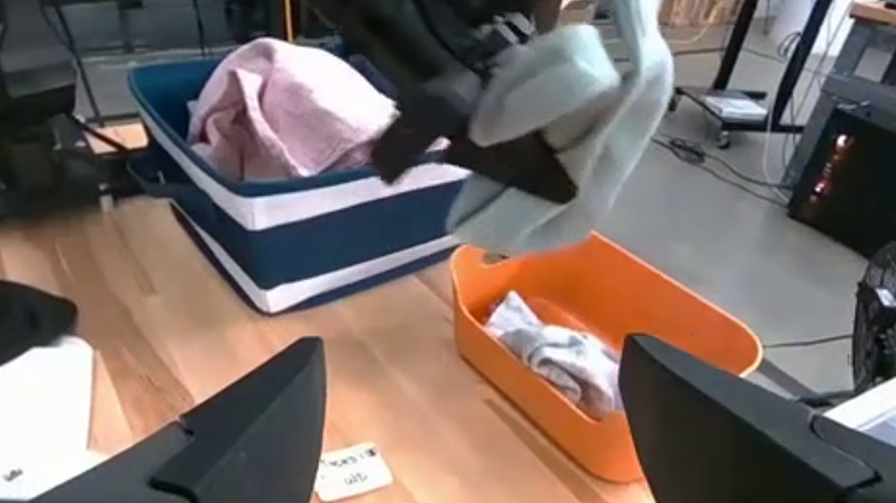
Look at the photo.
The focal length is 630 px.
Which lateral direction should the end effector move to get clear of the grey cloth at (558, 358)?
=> Left
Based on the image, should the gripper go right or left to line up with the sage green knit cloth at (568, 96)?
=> Right
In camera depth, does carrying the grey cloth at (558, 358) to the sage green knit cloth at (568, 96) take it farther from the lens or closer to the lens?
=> Closer
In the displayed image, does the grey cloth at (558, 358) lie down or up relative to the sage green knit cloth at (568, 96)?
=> Down
